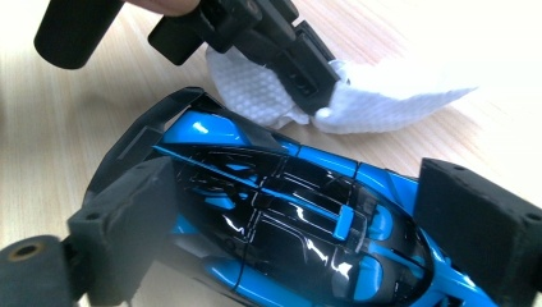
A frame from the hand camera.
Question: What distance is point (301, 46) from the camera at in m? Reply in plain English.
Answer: Somewhere near 0.117 metres.

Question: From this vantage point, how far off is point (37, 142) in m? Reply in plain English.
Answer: 0.151 metres or so.

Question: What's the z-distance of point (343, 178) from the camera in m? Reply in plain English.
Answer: It's about 0.100 metres away.

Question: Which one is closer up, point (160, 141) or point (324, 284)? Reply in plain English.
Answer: Point (324, 284).

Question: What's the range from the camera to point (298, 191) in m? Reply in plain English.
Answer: Close to 0.092 metres.

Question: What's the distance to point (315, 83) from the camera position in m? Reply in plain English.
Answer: The depth is 0.126 metres.

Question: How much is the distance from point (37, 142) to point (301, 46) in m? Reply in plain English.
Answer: It comes to 0.149 metres.

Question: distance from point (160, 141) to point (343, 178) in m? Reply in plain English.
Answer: 0.073 metres

